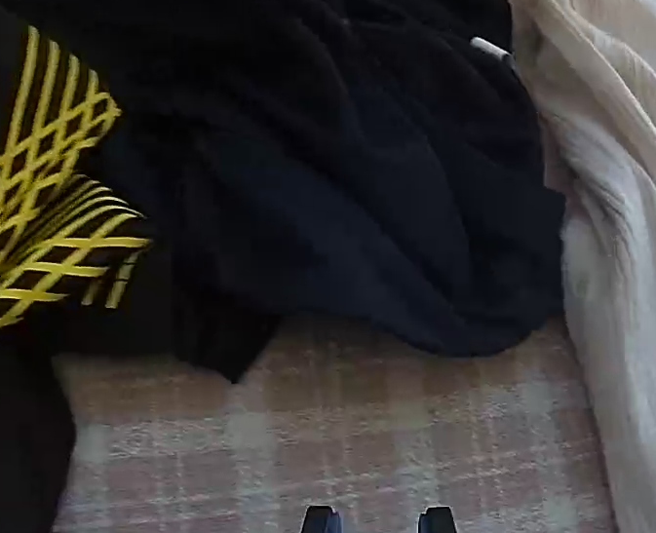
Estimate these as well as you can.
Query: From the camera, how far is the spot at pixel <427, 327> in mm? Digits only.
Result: 175
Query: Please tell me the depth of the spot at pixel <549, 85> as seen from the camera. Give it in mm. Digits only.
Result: 250
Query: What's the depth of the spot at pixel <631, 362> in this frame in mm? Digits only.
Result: 177
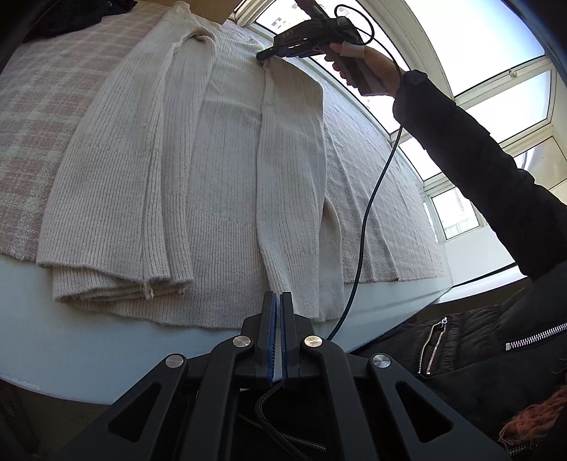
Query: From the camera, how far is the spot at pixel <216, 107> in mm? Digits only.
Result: 203
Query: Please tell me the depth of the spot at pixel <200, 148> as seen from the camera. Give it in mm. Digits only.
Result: 176
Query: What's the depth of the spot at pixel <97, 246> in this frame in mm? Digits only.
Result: 91
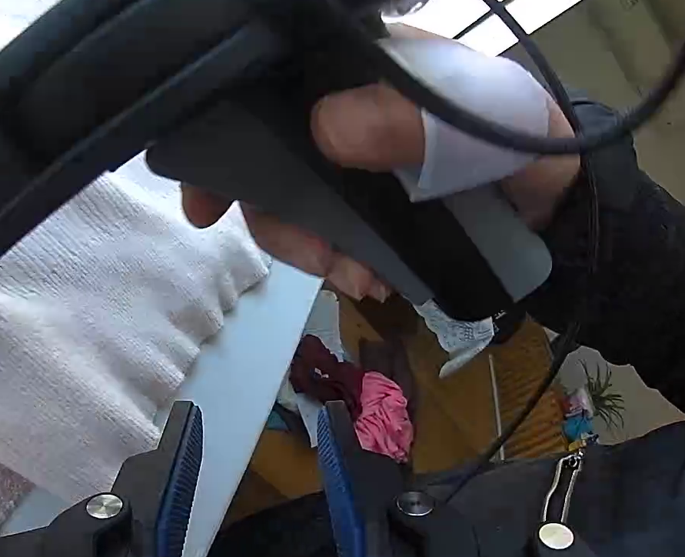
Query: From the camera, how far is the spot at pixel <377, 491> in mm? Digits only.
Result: 85
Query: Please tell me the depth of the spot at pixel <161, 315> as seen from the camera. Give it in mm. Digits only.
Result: 240
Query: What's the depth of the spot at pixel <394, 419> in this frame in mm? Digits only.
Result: 1074
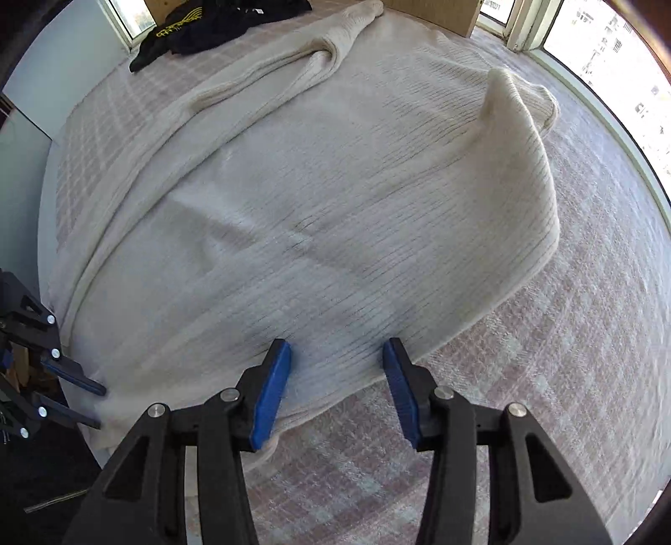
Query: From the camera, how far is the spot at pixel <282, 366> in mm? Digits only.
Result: 108
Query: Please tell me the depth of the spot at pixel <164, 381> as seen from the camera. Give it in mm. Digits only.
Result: 134
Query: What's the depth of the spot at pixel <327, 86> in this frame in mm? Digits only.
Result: 166
